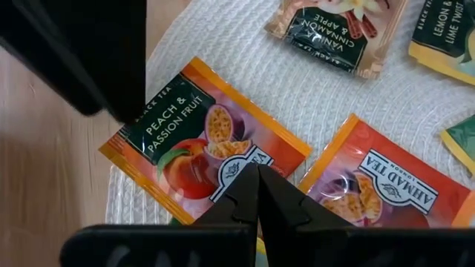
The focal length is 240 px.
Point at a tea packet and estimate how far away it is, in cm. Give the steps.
Position in the image: (202, 133)
Endpoints: (159, 202), (249, 101)
Size in the image = sqrt((249 - 159)^2 + (202 - 101)^2) = 135 px
True size ≈ 5.7 cm
Distance = focal length * true size / size in the image = 240 * 5.7 / 135 = 10.1 cm
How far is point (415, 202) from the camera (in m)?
0.098
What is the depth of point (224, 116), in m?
0.107
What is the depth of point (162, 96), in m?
0.109
